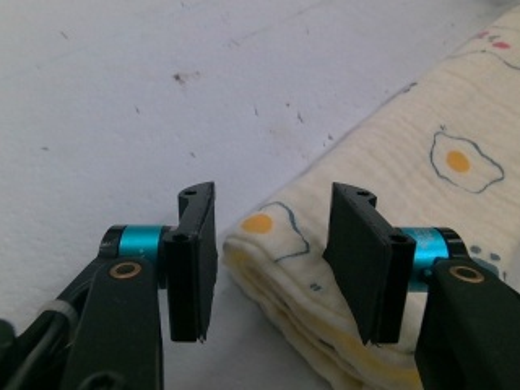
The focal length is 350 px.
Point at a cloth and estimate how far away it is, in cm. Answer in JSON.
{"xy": [457, 151], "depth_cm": 14.8}
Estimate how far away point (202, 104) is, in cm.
15.8
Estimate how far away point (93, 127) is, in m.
0.140
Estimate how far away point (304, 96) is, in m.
0.172
